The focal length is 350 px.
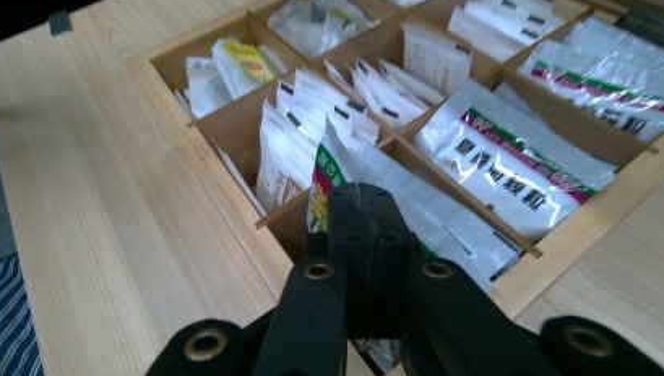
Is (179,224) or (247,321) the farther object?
(179,224)

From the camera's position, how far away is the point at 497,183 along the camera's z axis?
143mm

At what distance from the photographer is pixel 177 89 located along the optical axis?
0.707 feet

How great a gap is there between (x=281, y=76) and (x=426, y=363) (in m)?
0.154

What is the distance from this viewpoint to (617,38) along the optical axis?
0.178 meters

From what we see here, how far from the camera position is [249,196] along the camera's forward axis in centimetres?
14.7

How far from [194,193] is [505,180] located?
0.189 metres

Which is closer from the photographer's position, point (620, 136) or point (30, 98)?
point (620, 136)

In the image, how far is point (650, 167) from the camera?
0.134 metres

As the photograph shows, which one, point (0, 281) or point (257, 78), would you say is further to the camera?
point (0, 281)

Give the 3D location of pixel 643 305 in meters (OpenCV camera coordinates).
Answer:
(0.155, 0.058, 0.176)

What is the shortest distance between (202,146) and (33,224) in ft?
0.554

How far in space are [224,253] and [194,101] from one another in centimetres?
9.1

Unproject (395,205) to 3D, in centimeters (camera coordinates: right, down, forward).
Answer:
(1.7, 0.4, 9.3)

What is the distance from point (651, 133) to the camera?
14.8 centimetres

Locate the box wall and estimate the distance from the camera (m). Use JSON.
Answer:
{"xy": [583, 227], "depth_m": 0.124}

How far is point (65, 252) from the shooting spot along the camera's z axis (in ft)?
0.730

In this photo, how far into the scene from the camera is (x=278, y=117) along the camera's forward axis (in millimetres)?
173

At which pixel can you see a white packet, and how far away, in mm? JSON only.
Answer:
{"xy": [328, 175], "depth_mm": 119}
